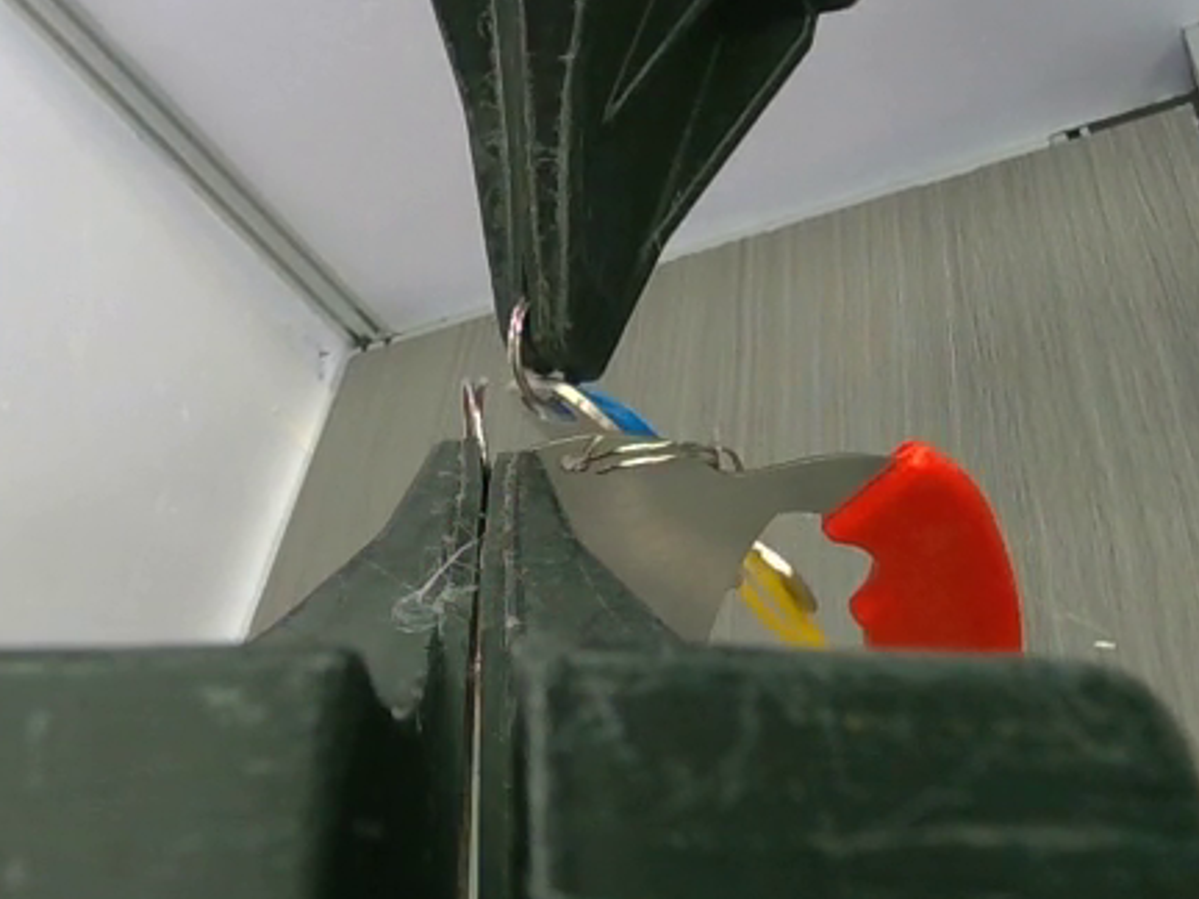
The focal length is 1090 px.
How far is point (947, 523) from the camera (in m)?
0.17
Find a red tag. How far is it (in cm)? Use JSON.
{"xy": [931, 550], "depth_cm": 16.7}
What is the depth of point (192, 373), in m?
0.91
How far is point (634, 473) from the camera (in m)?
0.16
